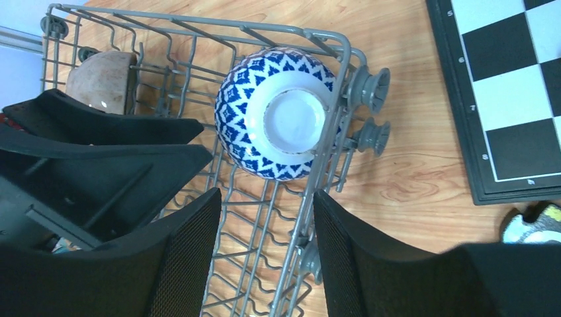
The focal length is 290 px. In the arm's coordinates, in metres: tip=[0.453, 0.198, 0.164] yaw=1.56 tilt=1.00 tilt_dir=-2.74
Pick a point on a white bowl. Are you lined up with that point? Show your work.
White bowl: at (273, 97)
Where the gripper would land if lowered straight down: (341, 181)
Error right in the image ~ -0.023 m
Error up in the image ~ 0.062 m
Image right, in the arm's axes = (cos(yaw), sin(yaw)) = (cos(1.56), sin(1.56)) = (0.011, 1.000)
Image up, in the arm's axes = (-sin(yaw), cos(yaw)) = (-1.000, 0.011)
Move = error right * image right + error up * image up = -0.023 * (0.011, 1.000) + 0.062 * (-1.000, 0.011) = (-0.062, -0.022) m
Goal = tip + move = (0.453, 0.198) + (-0.062, -0.022) = (0.391, 0.176) m
Length of the move = sqrt((-0.062)**2 + (-0.022)**2) = 0.066 m
Lined up (within 0.02 m)? 0.066 >= 0.02, so no
